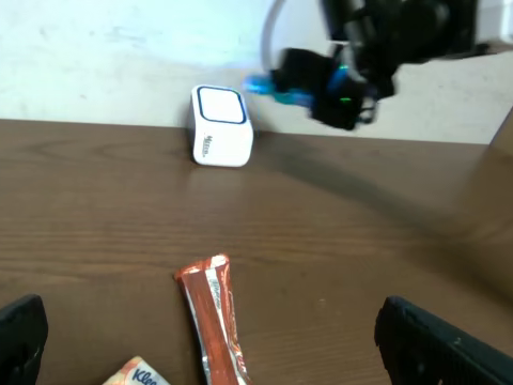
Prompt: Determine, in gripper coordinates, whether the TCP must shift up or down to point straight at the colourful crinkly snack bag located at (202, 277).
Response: Down.

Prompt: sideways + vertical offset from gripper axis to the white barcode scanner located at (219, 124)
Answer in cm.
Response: 1.5 cm to the right, 5.9 cm down.

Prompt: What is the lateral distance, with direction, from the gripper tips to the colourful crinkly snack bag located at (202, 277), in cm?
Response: 0.5 cm to the left.

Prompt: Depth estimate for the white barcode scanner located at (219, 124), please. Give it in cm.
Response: 50.0 cm.

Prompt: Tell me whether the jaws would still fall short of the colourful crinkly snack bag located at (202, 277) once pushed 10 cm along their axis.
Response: Yep.

